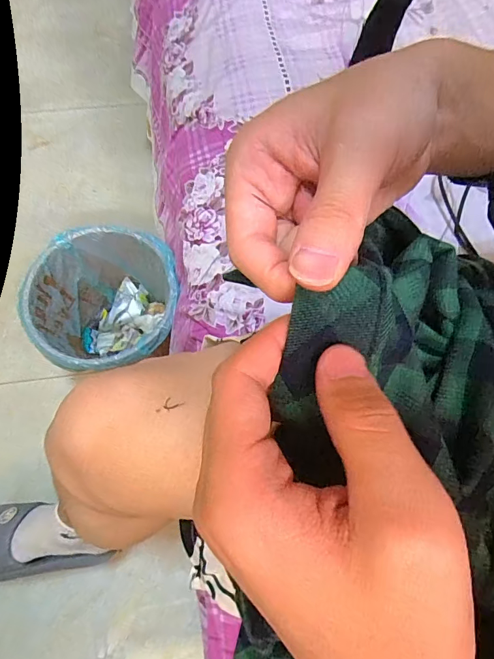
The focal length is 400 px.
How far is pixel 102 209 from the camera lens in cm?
102.2

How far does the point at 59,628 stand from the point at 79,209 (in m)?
0.917

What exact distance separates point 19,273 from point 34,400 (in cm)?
30.4

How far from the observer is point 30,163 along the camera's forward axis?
3.345 feet

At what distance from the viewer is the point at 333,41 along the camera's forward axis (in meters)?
0.620

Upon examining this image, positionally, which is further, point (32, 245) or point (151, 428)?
point (32, 245)

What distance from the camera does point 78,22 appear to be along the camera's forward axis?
47.50 inches

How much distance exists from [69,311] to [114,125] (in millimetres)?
607

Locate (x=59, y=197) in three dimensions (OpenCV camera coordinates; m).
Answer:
(-0.476, -0.334, 1.006)

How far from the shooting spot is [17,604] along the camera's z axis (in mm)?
761

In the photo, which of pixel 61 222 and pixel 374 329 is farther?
pixel 61 222

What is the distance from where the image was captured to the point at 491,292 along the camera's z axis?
26.2cm

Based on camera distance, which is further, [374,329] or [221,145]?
[221,145]

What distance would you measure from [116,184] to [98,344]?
0.450 meters

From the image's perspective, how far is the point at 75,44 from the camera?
119.6 centimetres

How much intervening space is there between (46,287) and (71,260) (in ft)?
0.223

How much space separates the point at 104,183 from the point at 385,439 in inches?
43.23

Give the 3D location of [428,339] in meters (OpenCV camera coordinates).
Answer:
(0.114, 0.006, 0.250)

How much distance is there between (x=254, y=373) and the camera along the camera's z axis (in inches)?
5.17

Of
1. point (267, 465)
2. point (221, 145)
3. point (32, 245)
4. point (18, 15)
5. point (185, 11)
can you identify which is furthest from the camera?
point (18, 15)

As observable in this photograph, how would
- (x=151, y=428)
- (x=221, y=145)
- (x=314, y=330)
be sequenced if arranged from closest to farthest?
(x=314, y=330)
(x=151, y=428)
(x=221, y=145)

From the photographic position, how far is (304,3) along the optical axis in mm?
648

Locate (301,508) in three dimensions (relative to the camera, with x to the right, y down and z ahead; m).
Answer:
(0.014, 0.048, 0.106)
